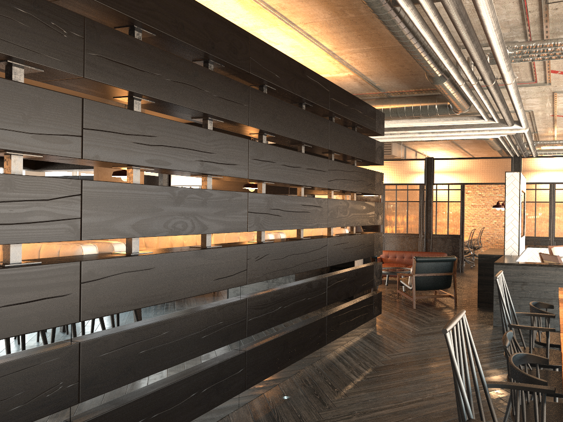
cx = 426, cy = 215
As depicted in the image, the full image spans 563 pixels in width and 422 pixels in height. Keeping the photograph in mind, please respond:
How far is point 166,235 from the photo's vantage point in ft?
8.66

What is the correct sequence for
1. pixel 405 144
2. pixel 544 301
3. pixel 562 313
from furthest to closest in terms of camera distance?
pixel 405 144 → pixel 544 301 → pixel 562 313

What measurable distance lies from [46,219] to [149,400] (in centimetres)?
115

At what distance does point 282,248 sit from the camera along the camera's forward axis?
3.77m

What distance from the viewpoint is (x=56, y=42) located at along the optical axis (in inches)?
80.5

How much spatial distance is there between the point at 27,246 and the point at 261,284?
1.44m

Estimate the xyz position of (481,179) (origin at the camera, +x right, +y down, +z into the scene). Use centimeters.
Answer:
(123, -81, 1020)

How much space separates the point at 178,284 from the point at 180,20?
1.57 meters

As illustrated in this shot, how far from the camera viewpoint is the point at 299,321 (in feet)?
13.6

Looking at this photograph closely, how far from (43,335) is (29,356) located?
12cm

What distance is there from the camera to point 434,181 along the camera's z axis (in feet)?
34.4

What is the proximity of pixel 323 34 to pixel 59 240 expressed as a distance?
2.91 metres

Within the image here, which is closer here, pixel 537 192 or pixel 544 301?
pixel 544 301

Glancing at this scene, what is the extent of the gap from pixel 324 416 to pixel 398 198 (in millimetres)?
8805

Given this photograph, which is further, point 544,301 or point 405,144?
point 405,144

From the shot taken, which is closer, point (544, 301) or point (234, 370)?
point (234, 370)

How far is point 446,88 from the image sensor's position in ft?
15.6

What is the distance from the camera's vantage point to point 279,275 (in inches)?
147

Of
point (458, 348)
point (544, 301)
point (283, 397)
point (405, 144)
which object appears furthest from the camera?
point (405, 144)

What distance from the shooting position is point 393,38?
4.33 m

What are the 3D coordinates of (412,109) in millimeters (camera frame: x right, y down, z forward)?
(-188, -1400, 6036)

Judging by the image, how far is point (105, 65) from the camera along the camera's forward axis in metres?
2.27

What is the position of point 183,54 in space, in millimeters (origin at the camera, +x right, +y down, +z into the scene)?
(-1573, -1041, 2958)
